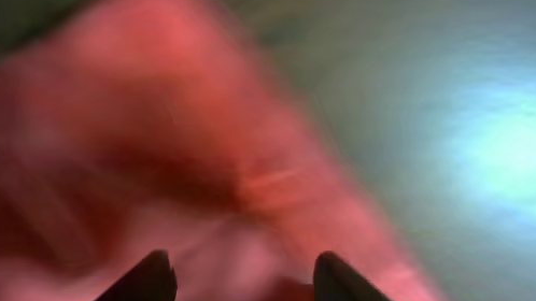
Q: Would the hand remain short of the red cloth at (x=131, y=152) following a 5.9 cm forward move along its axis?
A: No.
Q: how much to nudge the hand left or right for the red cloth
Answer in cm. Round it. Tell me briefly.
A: Around 4 cm left.
